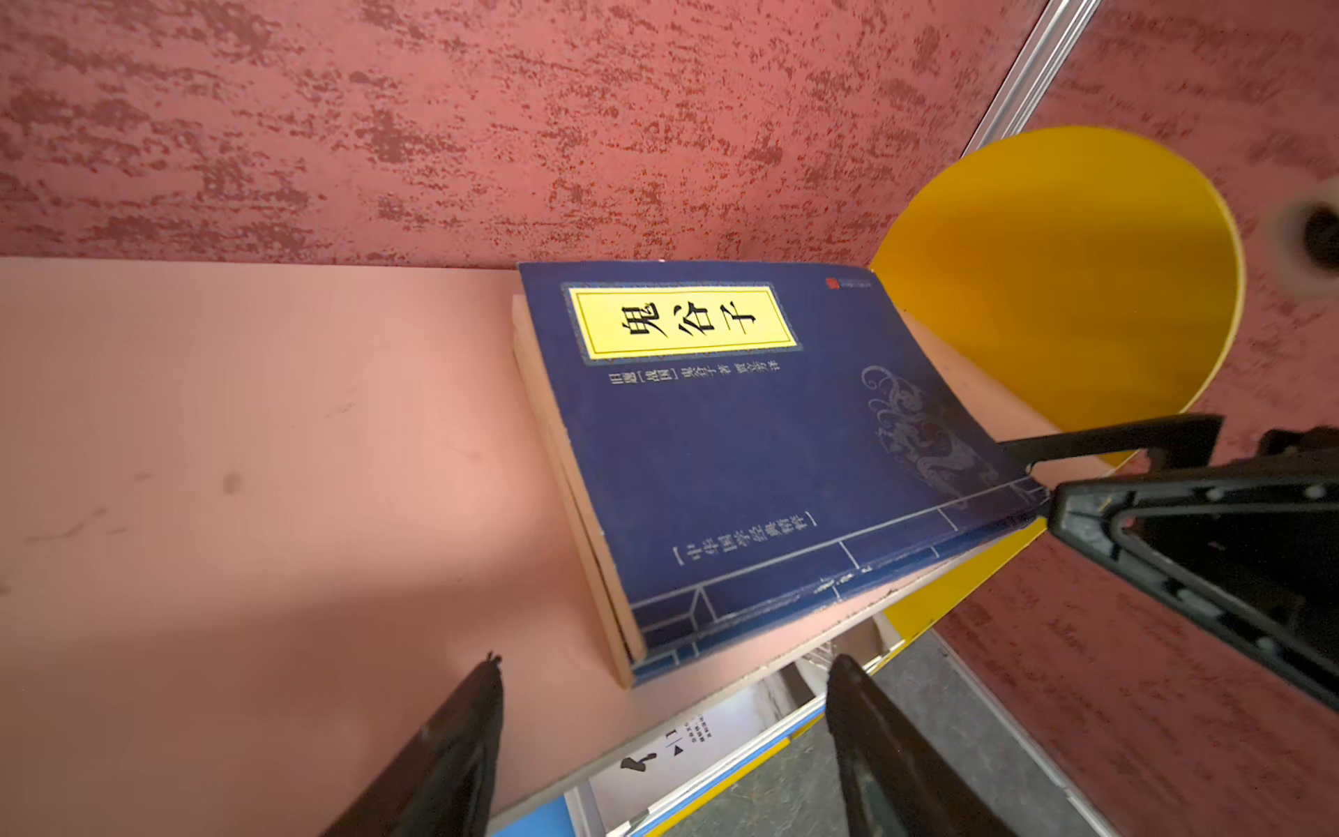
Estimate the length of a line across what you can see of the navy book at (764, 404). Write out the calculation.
True size ≈ 13.2 cm
Edge pixels: (708, 262), (841, 598)
Apparent size = √((841 - 708)² + (598 - 262)²) = 361 px
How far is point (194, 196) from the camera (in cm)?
22.2
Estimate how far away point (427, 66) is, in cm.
23.7
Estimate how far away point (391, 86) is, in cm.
23.5
